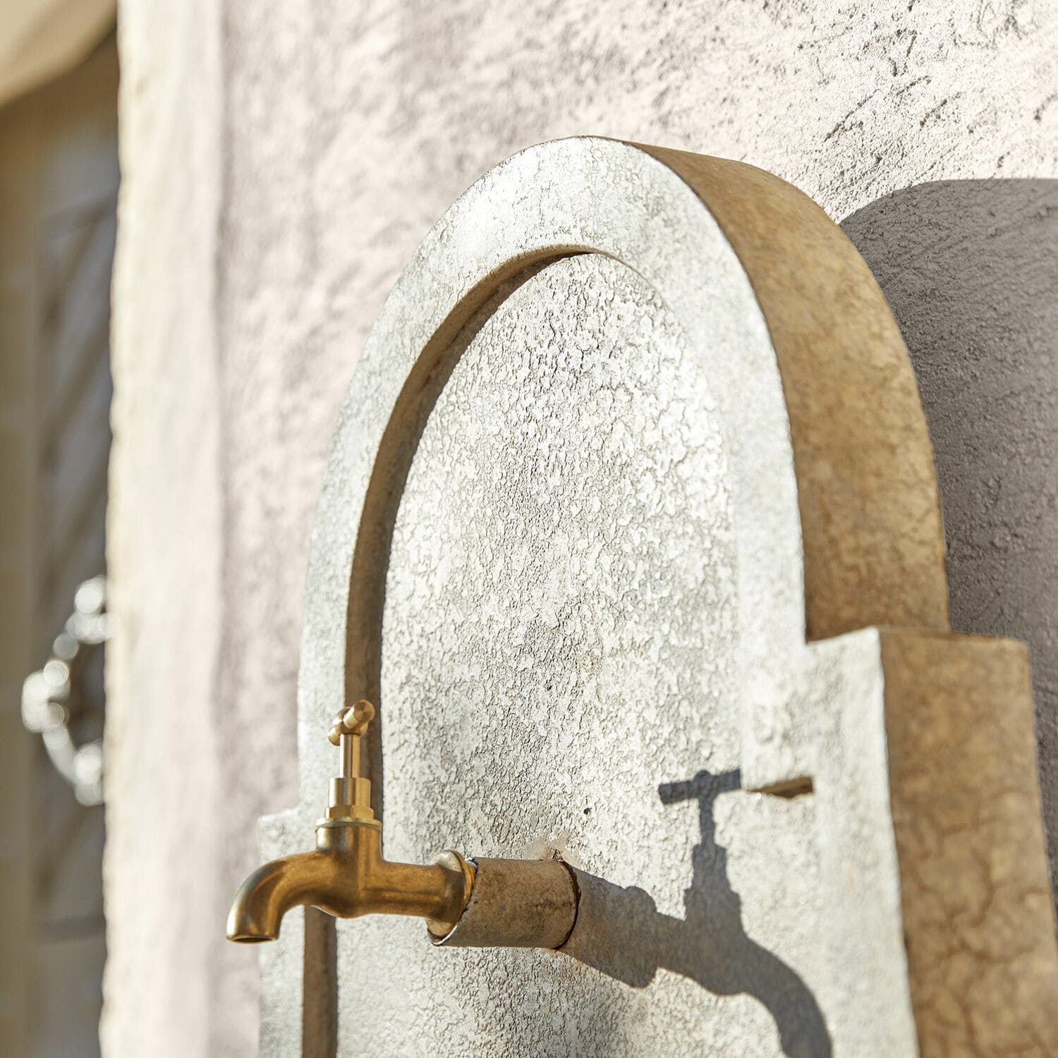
Question: What's the spatial distance between the faucet handle at (350,776) and the spot at (668,856)? No need to be exact. Answer in a sentence.
Answer: I'd say 7 in.

Question: Work out how much farther the spot at (256,791) lies from the camera than the faucet handle at (350,776) does. No need to be exact. Tell me briefly.
Answer: Looks like 21 in.

Question: What depth does the camera see the faucet valve body at (402,884) at? No need to be exact. Answer in a sentence.
Answer: It's 43 in away.

